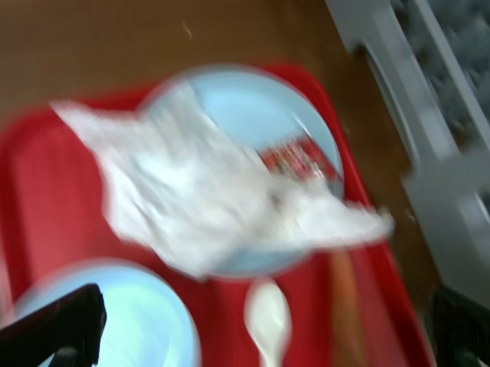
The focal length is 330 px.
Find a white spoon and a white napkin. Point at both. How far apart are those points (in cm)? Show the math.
White spoon: pixel (265, 305), depth ≈ 26.7 cm
White napkin: pixel (198, 203), depth ≈ 25.0 cm
Gap in the image plane ≈ 9.7 cm
Depth gap = 26.7 - 25.0 = 1.7 cm
Distance = √(gap in the image plane² + depth gap²) = √(9.7² + 1.7²) = 9.8 cm
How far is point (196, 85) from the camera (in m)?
0.302
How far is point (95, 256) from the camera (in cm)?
26.4
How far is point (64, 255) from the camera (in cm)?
26.1
